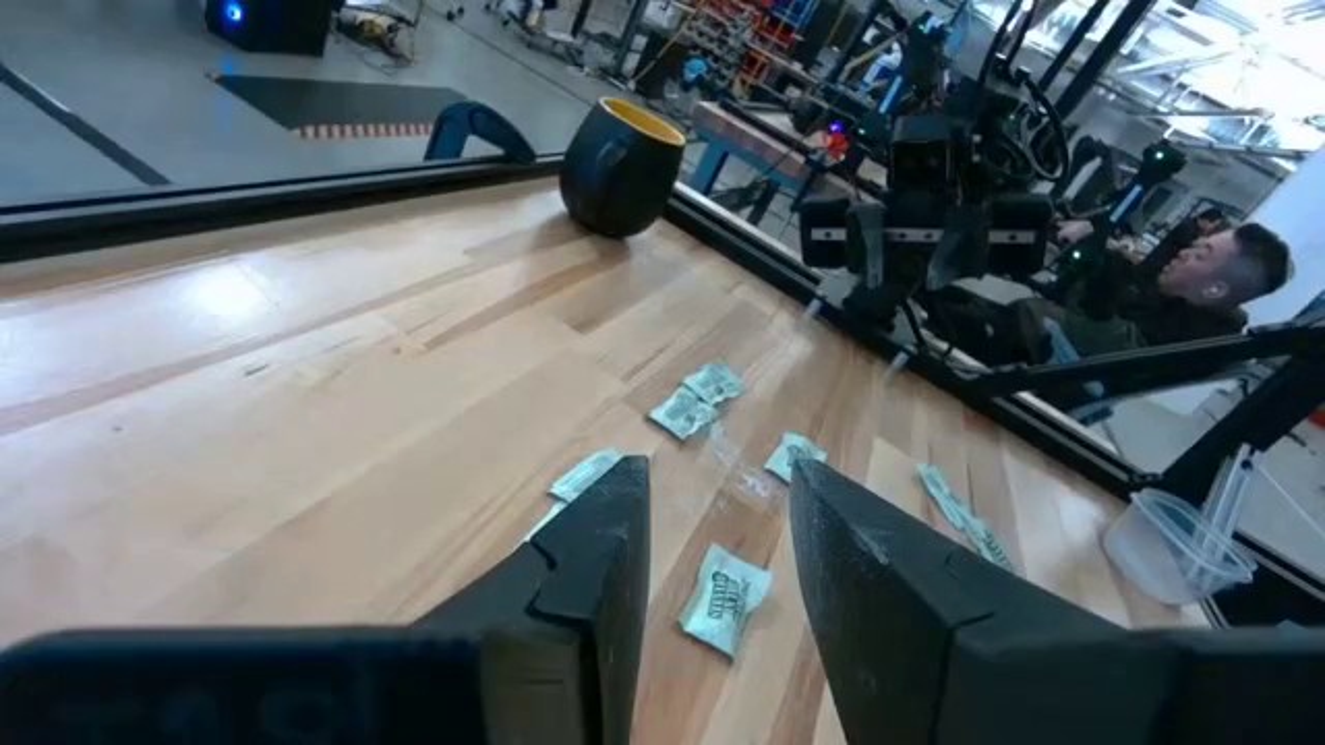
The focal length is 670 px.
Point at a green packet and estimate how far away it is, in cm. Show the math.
Location: (733, 582)
Edge pixels: (696, 586), (748, 613)
Size in pixels = √((748 - 696)² + (613 - 586)²) = 59 px
Physical size ≈ 2.8 cm
Depth = focal length × physical size / size in pixels = 670 × 2.8 / 59 = 31.8 cm
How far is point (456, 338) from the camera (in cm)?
39.6
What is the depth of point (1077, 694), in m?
0.045
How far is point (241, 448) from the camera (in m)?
0.271
